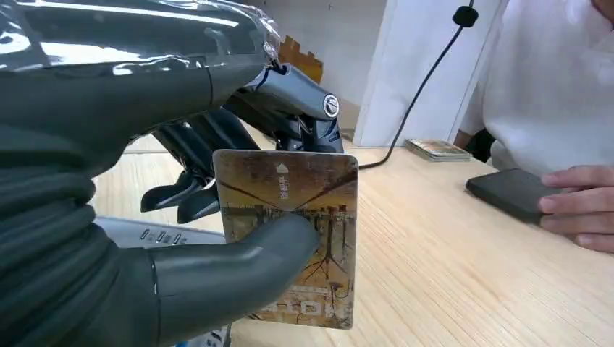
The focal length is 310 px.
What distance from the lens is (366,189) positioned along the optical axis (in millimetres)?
319

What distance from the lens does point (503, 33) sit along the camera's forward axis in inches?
19.89

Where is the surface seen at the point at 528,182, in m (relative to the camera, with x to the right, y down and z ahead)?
(0.272, 0.009, 0.385)

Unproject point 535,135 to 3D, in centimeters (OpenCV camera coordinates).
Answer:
(36.1, -6.4, 49.6)

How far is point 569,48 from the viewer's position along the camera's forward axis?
430 millimetres

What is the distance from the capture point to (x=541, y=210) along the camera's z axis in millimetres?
307

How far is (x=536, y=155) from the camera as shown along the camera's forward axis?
497 mm

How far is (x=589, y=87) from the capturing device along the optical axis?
424 mm

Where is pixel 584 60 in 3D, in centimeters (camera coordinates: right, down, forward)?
(37.4, -15.8, 42.0)

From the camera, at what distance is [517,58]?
49.4 centimetres

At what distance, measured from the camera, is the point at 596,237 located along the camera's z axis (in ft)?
0.915

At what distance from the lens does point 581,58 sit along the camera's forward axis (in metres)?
0.423
